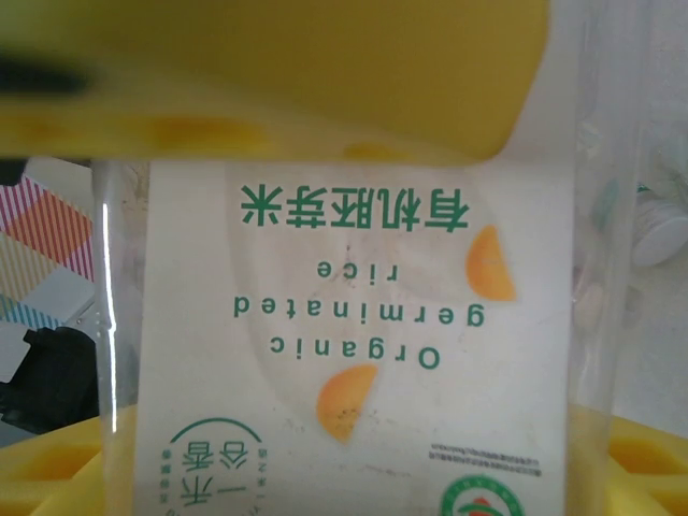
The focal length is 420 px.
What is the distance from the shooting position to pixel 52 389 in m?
0.38

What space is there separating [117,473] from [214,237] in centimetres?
3.9

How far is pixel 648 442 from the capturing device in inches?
2.61

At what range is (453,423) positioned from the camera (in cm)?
5.5

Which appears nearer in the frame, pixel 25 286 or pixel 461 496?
pixel 461 496

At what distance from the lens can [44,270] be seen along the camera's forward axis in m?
0.65

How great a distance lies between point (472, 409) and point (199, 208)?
0.05 metres

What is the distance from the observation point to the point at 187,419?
59 mm

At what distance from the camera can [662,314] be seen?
25.7cm

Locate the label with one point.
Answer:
(355, 324)

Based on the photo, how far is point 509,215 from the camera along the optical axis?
0.185ft

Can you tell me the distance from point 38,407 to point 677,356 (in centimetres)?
48.3

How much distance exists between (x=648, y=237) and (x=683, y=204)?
0.03 meters

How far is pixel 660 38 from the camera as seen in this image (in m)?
0.38

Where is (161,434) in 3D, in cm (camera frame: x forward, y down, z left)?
(5.9, 2.5, 2.5)

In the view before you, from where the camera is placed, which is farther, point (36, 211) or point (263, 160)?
point (36, 211)

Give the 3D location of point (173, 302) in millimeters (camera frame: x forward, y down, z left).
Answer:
(61, 6, 24)

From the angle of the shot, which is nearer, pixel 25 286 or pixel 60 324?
pixel 25 286
